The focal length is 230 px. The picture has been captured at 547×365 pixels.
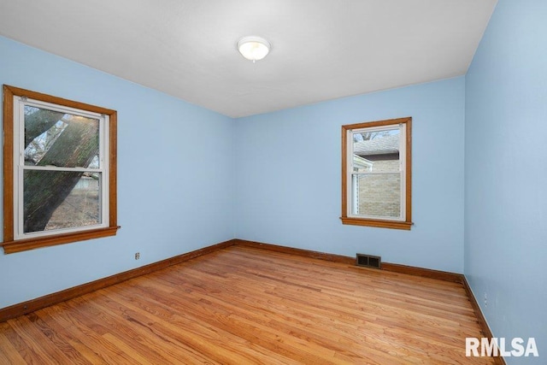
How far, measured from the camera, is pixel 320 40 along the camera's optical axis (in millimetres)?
2264

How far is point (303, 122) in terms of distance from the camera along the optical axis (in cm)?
422

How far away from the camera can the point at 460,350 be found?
1786mm

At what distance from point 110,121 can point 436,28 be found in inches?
150

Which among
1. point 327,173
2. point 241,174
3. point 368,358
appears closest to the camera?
point 368,358

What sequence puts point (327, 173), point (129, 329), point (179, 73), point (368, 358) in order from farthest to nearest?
point (327, 173) → point (179, 73) → point (129, 329) → point (368, 358)

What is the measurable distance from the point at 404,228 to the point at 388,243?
1.07 feet

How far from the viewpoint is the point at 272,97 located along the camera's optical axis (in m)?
3.81

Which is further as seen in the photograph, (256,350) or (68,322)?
(68,322)

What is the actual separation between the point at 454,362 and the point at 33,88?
4543 mm

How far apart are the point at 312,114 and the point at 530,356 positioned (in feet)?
12.2

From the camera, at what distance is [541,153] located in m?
1.13

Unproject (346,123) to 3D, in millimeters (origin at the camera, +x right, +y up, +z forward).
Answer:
(1222, 986, 3795)

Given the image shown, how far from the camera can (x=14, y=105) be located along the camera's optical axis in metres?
2.28

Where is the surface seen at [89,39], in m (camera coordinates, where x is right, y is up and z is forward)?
(-1.83, 1.42, 2.25)

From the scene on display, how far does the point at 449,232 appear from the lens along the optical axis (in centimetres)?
310

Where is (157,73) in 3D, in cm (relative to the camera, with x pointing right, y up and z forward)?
(-152, 142, 297)

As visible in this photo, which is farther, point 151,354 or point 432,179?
point 432,179

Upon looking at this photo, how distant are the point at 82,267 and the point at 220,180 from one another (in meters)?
2.56

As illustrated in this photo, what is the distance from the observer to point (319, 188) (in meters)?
4.05

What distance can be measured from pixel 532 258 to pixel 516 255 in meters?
0.22

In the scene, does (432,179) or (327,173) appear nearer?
(432,179)

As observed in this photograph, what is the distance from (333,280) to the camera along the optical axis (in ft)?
10.2
